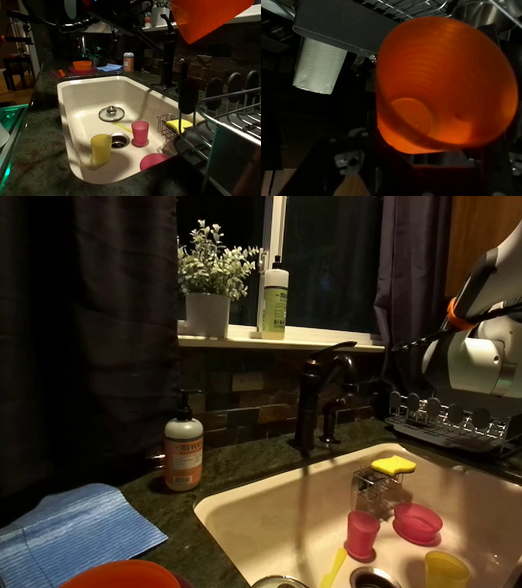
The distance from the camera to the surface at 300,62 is 56.1 centimetres.
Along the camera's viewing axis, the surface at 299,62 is 56.5 centimetres out.
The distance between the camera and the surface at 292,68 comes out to 123.9 centimetres.
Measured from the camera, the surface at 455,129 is 16.0 centimetres away.
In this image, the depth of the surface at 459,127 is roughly 15.2 centimetres.
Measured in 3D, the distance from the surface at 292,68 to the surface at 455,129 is 129.7 centimetres.
